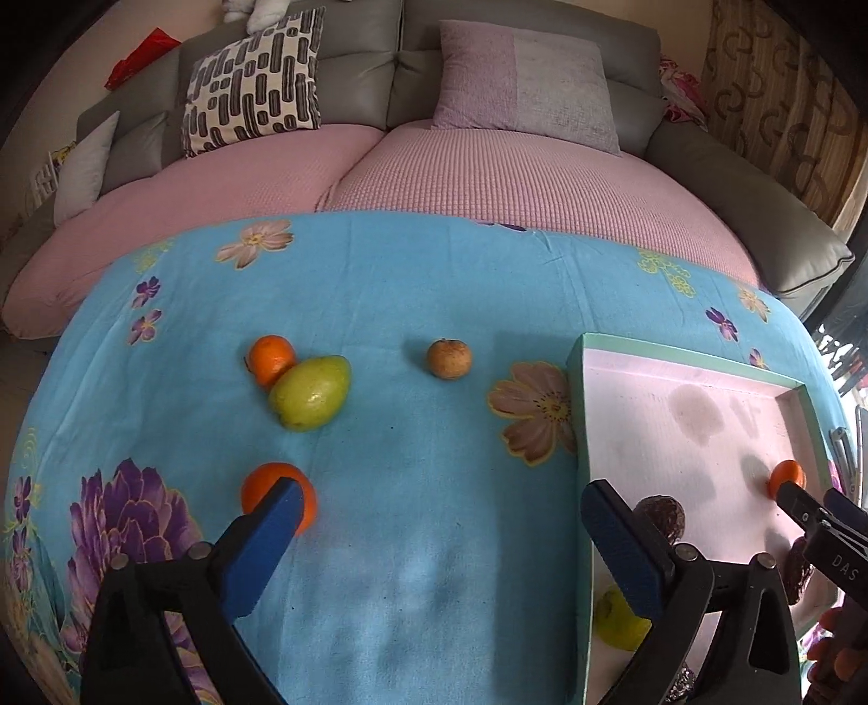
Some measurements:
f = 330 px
**Question:** If the small brown fruit @ [448, 357] drifted to the right in the image, would it gain clearance from the green pear @ [312, 392]?
**Answer:** yes

**Question:** Which direction, right or left as seen by the camera, moves the green pear @ [312, 392] horizontally farther from the small brown fruit @ [448, 357]?
**Answer:** left

